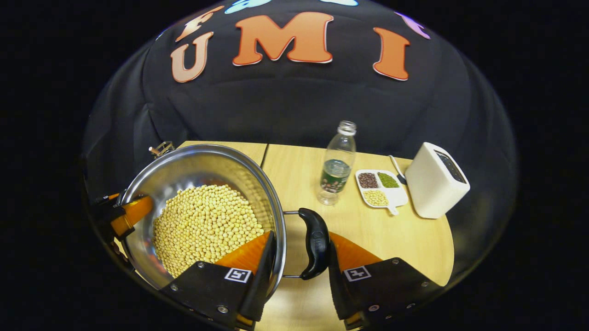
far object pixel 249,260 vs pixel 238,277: pixel 249,260
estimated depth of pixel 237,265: 0.081 m
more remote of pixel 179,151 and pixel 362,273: pixel 179,151
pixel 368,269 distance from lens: 0.063 m
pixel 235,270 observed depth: 0.069 m
